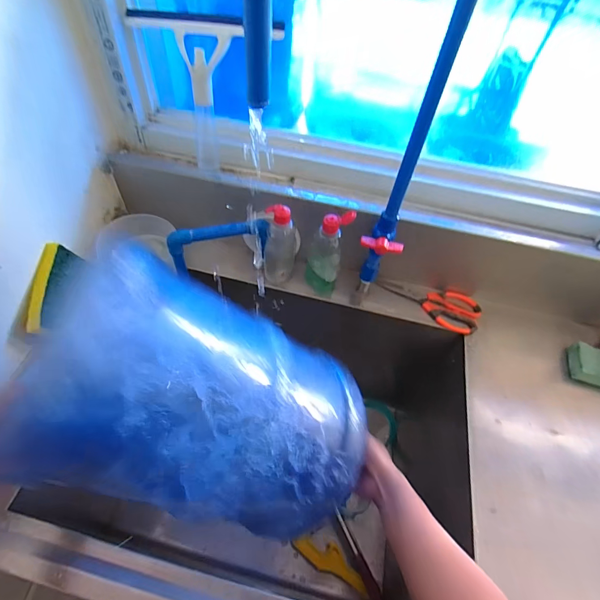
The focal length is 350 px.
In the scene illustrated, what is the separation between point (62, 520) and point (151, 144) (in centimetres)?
76.6

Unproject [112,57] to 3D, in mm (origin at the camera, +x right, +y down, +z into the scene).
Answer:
(-310, -395, 589)

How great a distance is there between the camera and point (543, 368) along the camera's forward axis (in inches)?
25.78

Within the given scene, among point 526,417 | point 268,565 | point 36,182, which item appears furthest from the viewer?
point 268,565

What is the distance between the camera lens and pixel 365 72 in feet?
6.262

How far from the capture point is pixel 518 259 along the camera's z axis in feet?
2.311

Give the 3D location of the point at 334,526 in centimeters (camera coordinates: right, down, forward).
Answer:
(7.6, 50.8, 74.5)

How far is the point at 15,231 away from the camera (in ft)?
1.607

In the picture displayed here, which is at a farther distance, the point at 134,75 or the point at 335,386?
the point at 134,75

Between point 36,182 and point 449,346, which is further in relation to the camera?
point 449,346

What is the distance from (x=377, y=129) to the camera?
0.851 meters

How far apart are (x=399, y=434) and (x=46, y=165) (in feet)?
3.063

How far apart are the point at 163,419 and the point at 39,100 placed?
20.42 inches

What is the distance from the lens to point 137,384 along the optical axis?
276mm

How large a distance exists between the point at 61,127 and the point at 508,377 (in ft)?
2.786

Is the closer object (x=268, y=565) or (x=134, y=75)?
(x=134, y=75)

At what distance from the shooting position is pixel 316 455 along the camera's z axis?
382 millimetres

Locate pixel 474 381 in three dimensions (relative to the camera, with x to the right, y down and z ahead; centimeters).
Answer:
(29.6, 14.2, 60.3)

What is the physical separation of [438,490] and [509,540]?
0.140 meters

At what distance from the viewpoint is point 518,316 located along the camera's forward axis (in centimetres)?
70.2

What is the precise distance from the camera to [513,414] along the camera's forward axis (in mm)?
570

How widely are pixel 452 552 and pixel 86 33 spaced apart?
0.889 metres

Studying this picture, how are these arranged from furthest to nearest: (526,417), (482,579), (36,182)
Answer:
1. (526,417)
2. (36,182)
3. (482,579)
